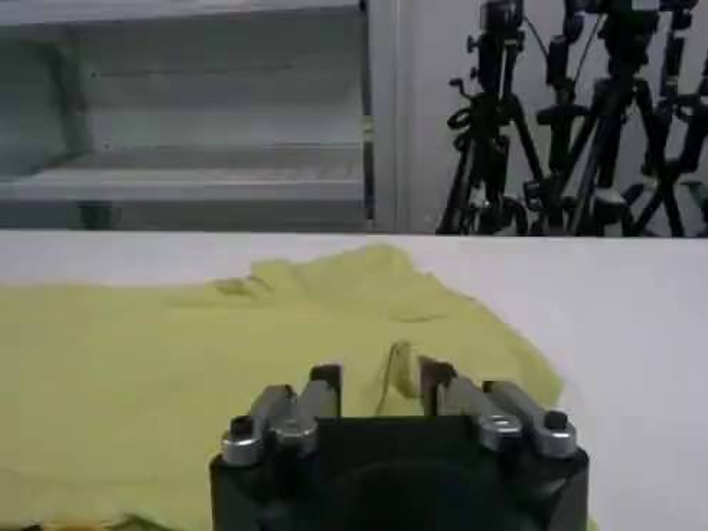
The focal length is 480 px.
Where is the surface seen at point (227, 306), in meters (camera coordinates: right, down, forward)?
(-0.108, 0.035, 0.413)

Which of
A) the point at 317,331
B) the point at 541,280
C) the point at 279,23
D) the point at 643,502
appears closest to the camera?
the point at 643,502

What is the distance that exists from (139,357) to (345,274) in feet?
0.611

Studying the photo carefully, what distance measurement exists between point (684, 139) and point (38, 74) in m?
1.665

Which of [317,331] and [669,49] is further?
[669,49]

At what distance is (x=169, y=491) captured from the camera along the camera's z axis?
0.238 metres

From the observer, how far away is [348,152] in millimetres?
1223

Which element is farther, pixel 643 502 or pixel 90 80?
pixel 90 80

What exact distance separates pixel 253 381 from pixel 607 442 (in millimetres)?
215

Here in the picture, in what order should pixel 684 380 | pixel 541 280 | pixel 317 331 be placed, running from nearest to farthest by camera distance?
pixel 684 380 → pixel 317 331 → pixel 541 280

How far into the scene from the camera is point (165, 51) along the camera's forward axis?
51.64 inches

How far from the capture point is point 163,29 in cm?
129.3

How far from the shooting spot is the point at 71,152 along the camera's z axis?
1411 millimetres

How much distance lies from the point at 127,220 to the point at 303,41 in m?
0.760

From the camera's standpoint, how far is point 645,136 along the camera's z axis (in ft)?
3.581

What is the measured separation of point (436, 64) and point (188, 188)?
31.02 inches

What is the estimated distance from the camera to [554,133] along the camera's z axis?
0.994m

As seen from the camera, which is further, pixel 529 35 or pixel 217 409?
pixel 529 35

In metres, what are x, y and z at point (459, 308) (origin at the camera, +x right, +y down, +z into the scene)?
(0.085, 0.035, 0.384)

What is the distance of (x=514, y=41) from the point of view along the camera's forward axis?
860 mm

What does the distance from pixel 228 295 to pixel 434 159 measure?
1.130 m

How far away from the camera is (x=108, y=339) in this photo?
0.374 metres

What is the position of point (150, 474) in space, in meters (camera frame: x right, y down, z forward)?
(-0.106, 0.109, 0.250)
